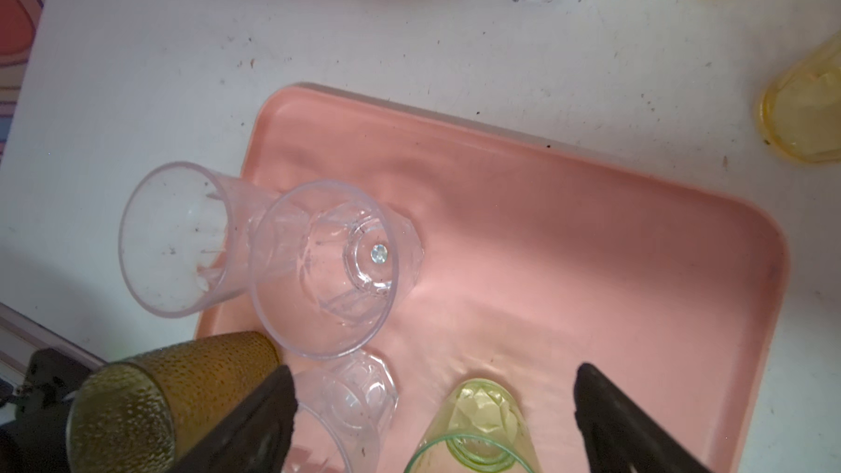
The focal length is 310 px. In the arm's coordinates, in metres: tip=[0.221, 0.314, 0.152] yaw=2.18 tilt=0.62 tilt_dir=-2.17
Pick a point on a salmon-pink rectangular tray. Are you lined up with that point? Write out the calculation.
Salmon-pink rectangular tray: at (585, 261)
Where the gripper would land, going straight down: (472, 298)
Offset right in the picture: about 0.077 m
Offset up in the picture: about 0.026 m
Picture right, in the arm's axes = (cos(yaw), sin(yaw)) = (cos(2.18), sin(2.18)) = (-0.572, 0.820)
Picture up, in the arm's axes = (-sin(yaw), cos(yaw)) = (-0.820, -0.572)
Move = offset right * picture right + offset up * picture up = 0.077 * (-0.572, 0.820) + 0.026 * (-0.820, -0.572) = (-0.065, 0.048) m
Goal = tip + move = (0.221, 0.314) + (-0.065, 0.048) = (0.156, 0.362) m
Length of the move = sqrt((-0.065)^2 + 0.048^2) = 0.081 m
Lined up (within 0.02 m)? 0.081 >= 0.02, so no
